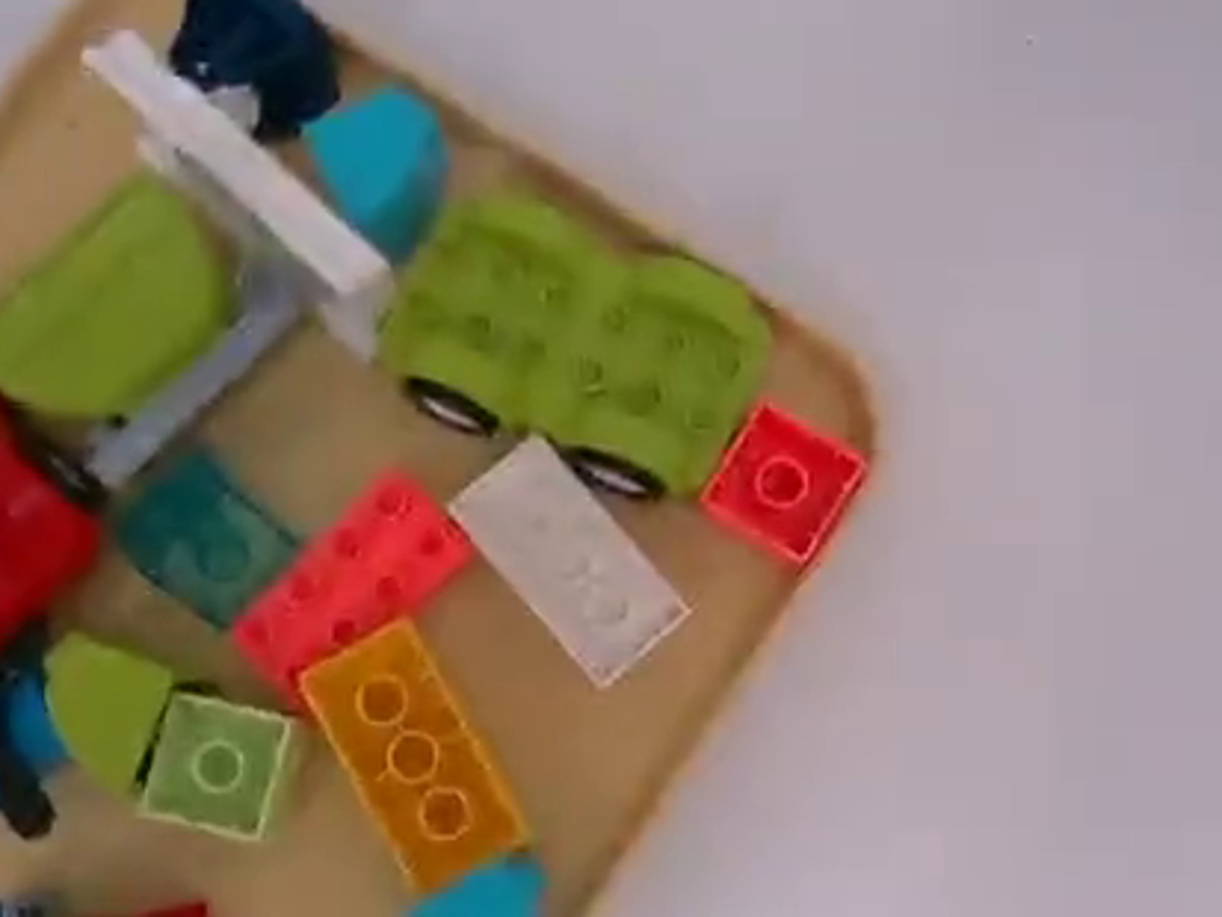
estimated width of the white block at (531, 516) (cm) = 3.1
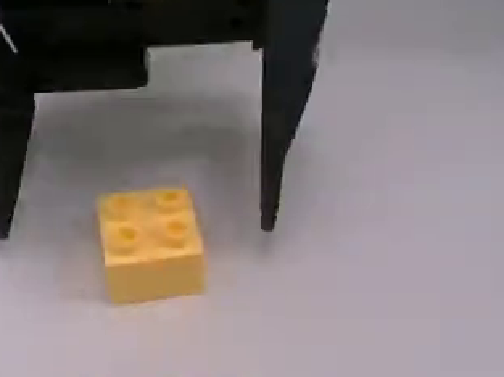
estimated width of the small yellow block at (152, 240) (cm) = 3.2
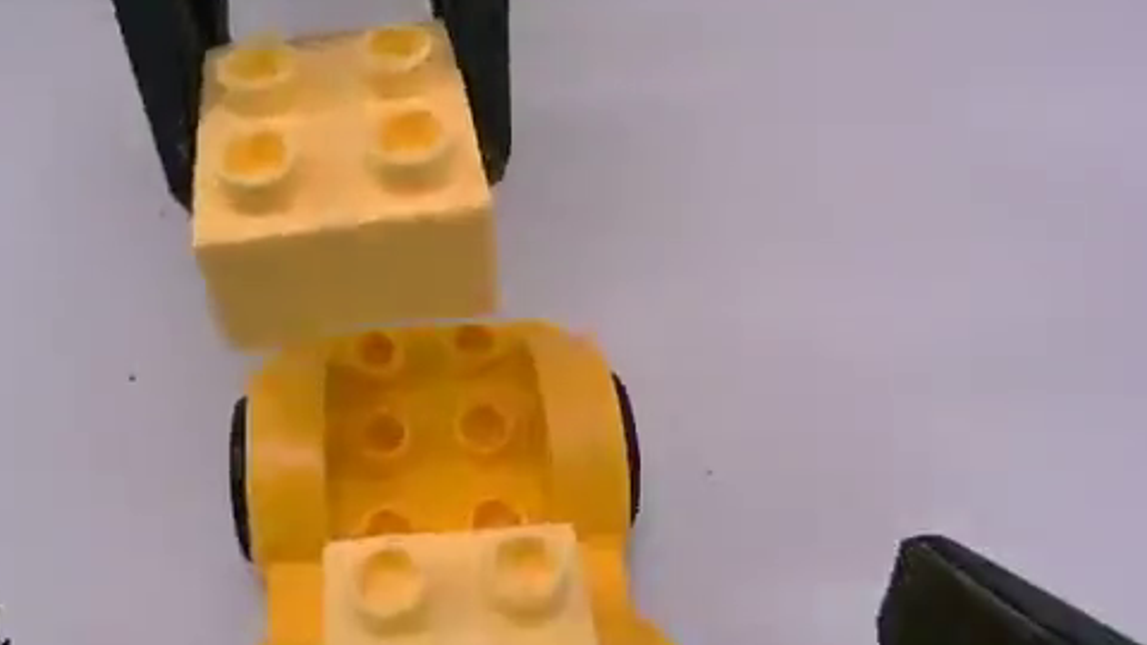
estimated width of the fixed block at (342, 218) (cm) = 3.1
